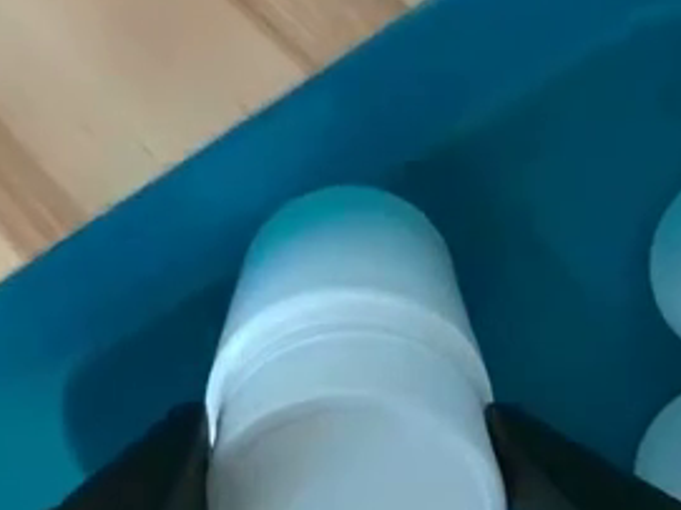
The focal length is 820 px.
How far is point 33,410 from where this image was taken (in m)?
0.18

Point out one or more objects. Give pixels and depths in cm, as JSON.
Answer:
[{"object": "bottle", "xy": [345, 455], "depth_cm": 8.7}]

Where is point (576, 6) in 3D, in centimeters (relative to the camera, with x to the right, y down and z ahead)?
(4.5, -4.8, 16.5)

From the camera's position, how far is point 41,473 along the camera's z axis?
182 millimetres

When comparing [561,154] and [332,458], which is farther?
[561,154]

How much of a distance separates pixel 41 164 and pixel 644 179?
128mm

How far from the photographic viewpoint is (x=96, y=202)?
0.592 feet

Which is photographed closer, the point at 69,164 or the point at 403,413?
the point at 403,413

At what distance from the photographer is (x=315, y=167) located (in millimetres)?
171

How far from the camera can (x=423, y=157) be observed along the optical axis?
168 millimetres

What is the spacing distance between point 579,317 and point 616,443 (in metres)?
0.03

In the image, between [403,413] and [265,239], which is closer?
[403,413]

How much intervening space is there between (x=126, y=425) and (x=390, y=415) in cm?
10.8

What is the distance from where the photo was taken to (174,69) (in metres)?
0.18

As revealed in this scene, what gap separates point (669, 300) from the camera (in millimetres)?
154

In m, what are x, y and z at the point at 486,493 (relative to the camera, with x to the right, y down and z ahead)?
(0.016, 0.026, 0.089)

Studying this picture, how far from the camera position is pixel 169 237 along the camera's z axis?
176mm

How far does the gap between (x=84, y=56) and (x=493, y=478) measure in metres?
0.14
